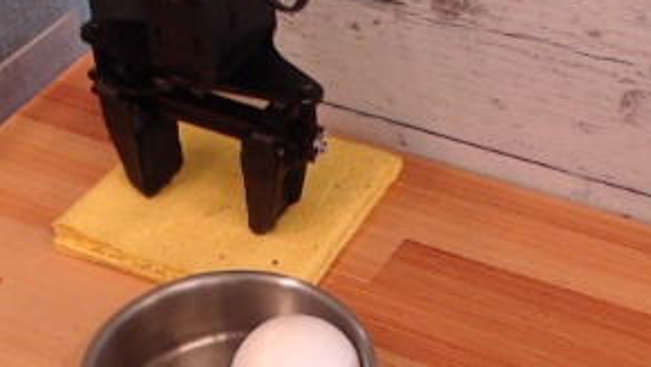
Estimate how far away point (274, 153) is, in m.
0.51
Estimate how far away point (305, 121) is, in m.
0.51
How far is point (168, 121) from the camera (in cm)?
56.0
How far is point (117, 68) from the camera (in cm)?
53.1
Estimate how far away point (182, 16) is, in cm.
48.9
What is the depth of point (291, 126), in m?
0.51
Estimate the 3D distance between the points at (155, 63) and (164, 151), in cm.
5.8
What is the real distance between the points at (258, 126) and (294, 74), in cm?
2.3
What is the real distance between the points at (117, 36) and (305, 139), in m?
0.09
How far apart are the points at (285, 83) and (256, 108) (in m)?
0.02
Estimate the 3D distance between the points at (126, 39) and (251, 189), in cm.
7.4
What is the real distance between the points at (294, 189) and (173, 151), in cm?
5.9
